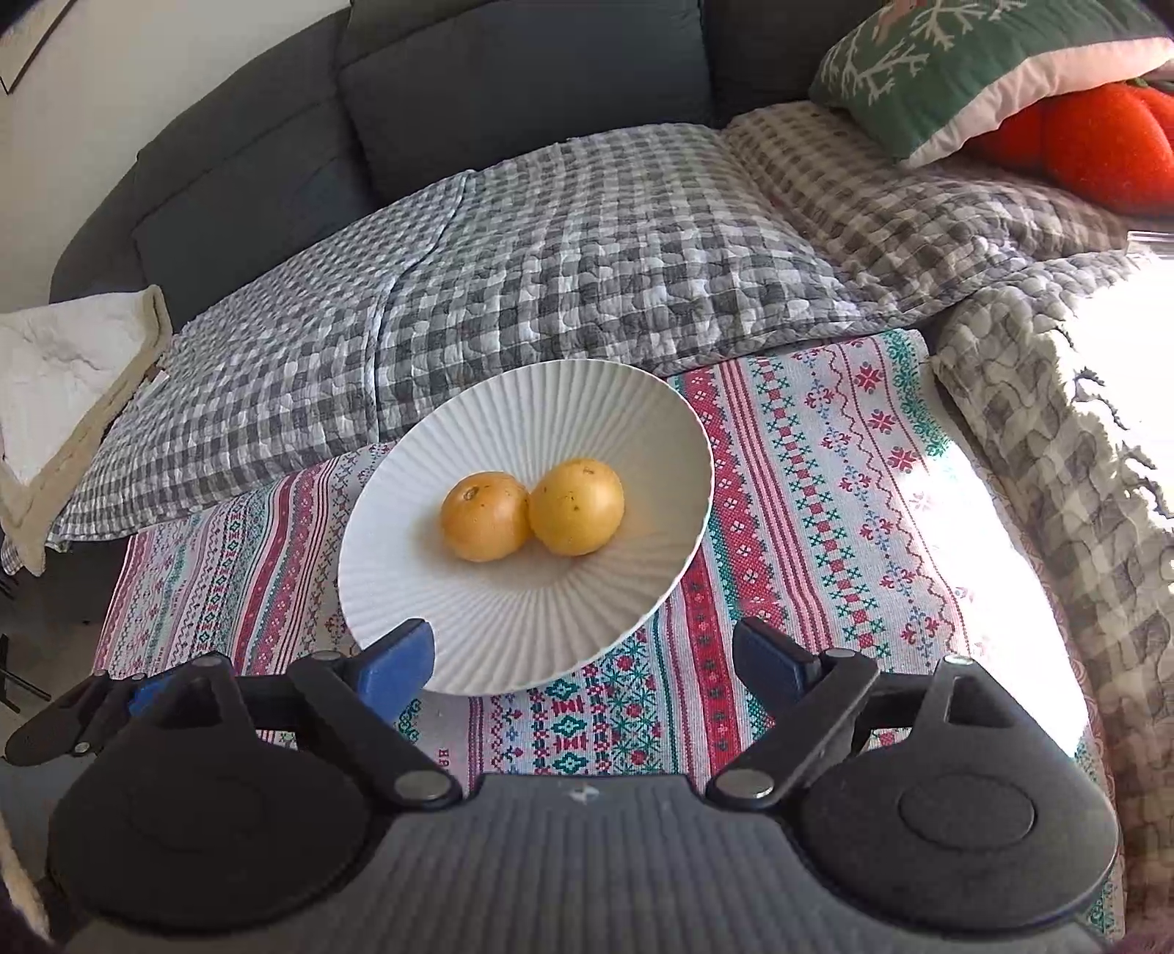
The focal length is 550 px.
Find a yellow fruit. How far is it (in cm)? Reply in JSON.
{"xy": [576, 508], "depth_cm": 25.5}
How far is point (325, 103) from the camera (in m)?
0.669
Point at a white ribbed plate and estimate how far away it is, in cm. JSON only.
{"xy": [441, 588], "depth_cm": 29.1}
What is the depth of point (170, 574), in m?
0.422
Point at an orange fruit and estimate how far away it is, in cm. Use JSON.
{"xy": [485, 515], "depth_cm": 27.6}
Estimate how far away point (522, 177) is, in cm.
61.7
